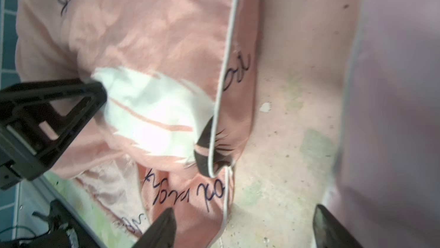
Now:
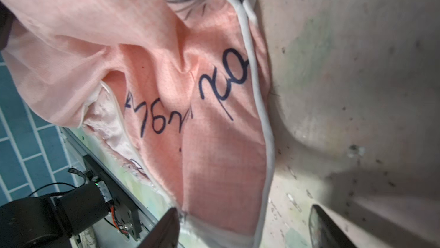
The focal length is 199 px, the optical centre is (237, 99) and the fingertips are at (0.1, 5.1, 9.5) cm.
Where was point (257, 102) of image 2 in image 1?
[227, 209]
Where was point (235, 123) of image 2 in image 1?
[210, 214]
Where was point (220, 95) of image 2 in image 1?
[207, 197]
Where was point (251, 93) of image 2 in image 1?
[223, 204]
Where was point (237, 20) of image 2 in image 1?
[224, 174]
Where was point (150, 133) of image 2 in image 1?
[157, 202]
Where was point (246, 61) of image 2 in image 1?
[224, 188]
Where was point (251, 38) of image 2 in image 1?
[228, 181]
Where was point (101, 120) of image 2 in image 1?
[98, 178]
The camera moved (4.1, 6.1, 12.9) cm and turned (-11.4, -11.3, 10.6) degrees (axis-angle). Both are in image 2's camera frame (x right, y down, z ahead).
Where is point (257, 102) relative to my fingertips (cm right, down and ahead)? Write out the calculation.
Match in image 1: (227, 209)
Lens distortion: small, but non-square pixels can throw off triangulation
Depth by eye ~ 9.8 cm
Right of the camera = (x - centre x) * depth / focal length = (257 - 237) * 9.8 / 199 = 1.0 cm
Down from the camera = (y - centre y) * depth / focal length = (102 - 99) * 9.8 / 199 = 0.1 cm
From the fingertips = (right, down, depth) - fingertips = (1.0, 0.1, 9.8) - (0.1, 5.1, 9.5) = (0.9, -5.0, 0.3) cm
Is that point where the fingertips would close? no
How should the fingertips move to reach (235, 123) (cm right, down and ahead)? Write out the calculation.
Match in image 1: (210, 214)
Lens distortion: small, but non-square pixels can throw off triangulation
Depth by eye ~ 10.2 cm
Right of the camera = (x - centre x) * depth / focal length = (235 - 237) * 10.2 / 199 = -0.1 cm
Down from the camera = (y - centre y) * depth / focal length = (123 - 99) * 10.2 / 199 = 1.2 cm
From the fingertips = (right, down, depth) - fingertips = (-0.1, 1.2, 10.2) - (0.1, 5.1, 9.5) = (-0.2, -3.9, 0.7) cm
Is that point where the fingertips would close? no
